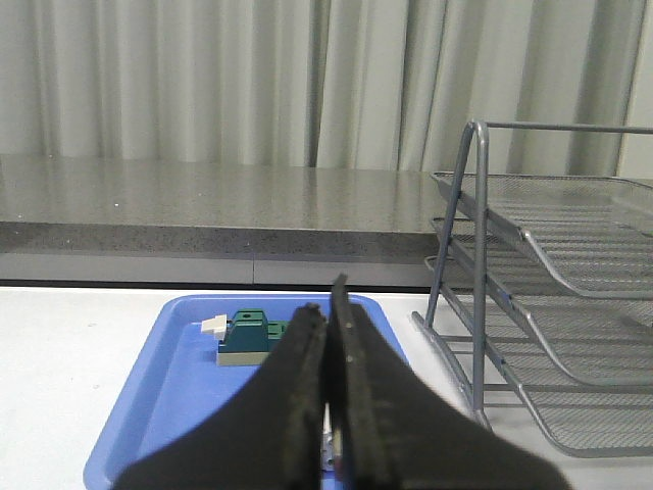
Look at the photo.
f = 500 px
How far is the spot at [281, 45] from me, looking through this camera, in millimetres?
roughly 1285 mm
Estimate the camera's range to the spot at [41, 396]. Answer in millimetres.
roughly 470 mm
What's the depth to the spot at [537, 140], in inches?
roughly 56.6 in
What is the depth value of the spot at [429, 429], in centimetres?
roughly 7.0 cm
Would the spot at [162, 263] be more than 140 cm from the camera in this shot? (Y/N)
N
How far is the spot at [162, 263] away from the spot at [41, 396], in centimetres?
roughly 27.2 cm
